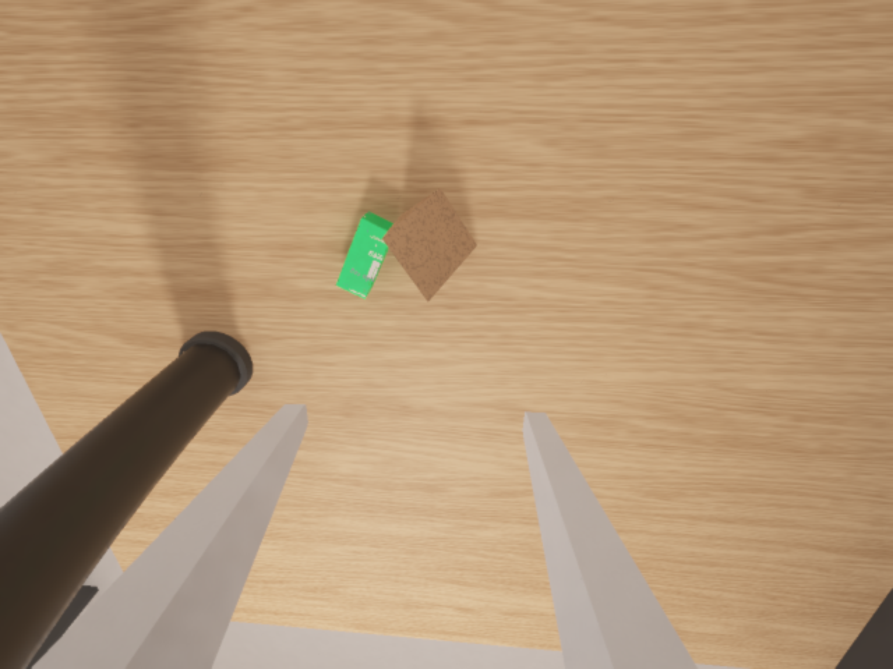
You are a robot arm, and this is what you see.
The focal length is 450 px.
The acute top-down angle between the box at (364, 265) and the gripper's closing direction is 66°.
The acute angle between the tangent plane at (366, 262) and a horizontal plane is 0°.
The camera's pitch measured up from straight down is 28°.
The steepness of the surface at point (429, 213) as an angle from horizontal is 61°.
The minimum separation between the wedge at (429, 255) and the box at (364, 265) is 0.8cm.
